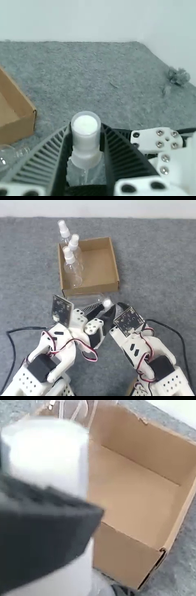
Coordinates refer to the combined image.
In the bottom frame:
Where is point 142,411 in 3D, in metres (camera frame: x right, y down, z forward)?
(0.059, -0.115, 0.460)

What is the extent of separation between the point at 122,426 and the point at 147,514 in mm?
96

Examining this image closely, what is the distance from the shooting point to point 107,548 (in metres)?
0.261

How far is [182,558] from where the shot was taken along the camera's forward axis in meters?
0.299

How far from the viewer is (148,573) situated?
0.850 ft

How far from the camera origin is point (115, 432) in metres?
0.357

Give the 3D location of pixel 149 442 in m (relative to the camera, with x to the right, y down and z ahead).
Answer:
(0.052, -0.056, 0.347)

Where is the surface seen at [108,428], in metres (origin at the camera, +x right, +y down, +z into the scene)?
(0.011, -0.073, 0.357)

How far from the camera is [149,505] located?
0.329 m

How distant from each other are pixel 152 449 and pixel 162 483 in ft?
0.123

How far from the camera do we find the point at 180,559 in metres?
0.297

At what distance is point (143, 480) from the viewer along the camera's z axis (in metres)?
0.351

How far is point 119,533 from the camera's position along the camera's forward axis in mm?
244

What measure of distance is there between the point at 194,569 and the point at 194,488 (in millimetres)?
71

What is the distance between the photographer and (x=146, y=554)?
0.796 feet

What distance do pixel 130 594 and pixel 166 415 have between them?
39.1cm

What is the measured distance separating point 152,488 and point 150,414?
0.151 metres
